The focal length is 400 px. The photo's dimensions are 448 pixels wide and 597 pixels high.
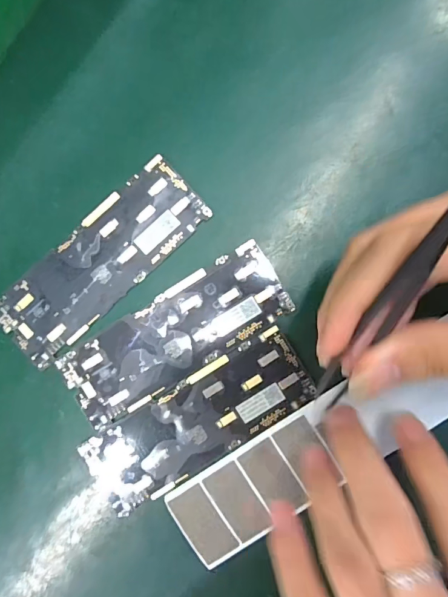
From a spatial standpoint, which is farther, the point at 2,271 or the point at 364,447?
the point at 2,271

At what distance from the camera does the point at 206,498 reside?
0.696 ft

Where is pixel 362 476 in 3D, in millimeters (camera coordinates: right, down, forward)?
(56, 72, 162)

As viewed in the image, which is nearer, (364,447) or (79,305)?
(364,447)

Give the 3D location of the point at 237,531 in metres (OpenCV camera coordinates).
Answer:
(0.007, 0.123, 0.212)

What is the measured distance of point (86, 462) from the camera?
213 millimetres

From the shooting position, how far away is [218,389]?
21.2 cm

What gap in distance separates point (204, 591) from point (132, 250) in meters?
0.190

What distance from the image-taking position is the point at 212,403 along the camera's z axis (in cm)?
21.3

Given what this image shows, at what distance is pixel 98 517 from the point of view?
21.2 centimetres

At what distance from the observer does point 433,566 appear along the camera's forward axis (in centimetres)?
14.5

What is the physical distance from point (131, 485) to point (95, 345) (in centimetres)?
7.7

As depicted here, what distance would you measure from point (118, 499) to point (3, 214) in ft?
0.550

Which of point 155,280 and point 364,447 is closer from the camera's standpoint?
point 364,447

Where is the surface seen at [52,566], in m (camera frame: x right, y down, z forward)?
(-0.092, 0.144, 0.215)

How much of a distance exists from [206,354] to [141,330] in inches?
1.47

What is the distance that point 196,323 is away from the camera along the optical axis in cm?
21.4

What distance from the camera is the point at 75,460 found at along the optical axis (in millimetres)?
214

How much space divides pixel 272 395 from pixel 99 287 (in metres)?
0.109

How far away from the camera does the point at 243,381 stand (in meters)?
0.212

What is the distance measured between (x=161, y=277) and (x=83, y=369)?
0.065m
